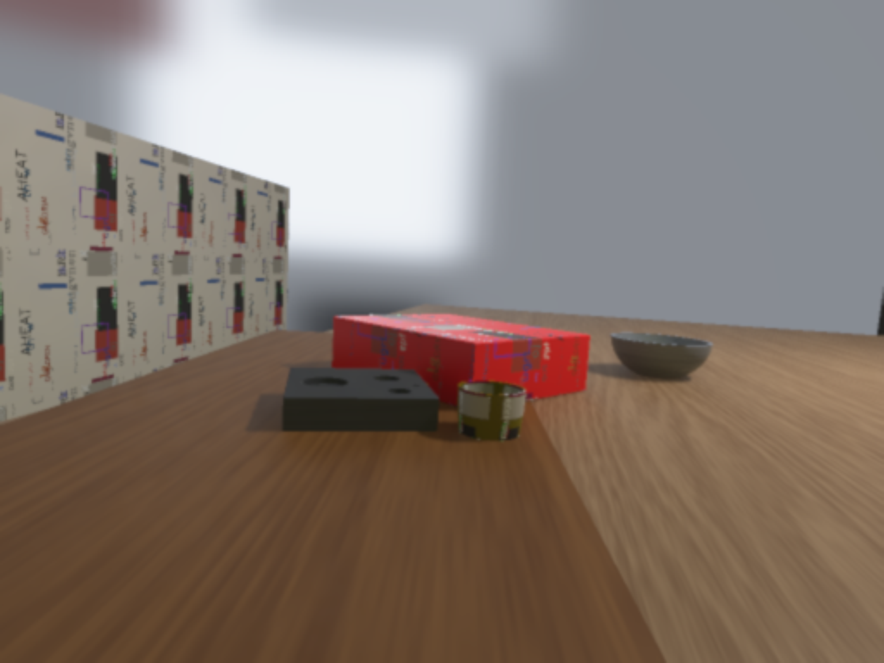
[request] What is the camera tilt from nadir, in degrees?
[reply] Roughly 84°
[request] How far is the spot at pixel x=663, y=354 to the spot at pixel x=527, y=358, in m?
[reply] Roughly 0.176 m
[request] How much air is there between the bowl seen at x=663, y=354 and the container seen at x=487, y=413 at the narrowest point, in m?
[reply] Roughly 0.229 m
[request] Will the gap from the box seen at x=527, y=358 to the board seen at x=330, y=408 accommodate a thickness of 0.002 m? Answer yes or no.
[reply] Yes
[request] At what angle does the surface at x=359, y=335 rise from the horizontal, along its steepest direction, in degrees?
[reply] Roughly 90°
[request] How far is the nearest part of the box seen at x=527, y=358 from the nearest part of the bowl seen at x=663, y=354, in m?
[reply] Roughly 0.091 m
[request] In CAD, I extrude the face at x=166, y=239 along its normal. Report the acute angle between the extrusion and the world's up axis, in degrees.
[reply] Roughly 90°
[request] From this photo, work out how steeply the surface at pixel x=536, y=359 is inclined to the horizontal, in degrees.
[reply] Roughly 90°
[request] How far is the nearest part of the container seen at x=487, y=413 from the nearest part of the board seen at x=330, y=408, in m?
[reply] Roughly 0.011 m
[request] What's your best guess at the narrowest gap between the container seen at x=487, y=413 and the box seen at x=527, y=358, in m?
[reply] Roughly 0.025 m
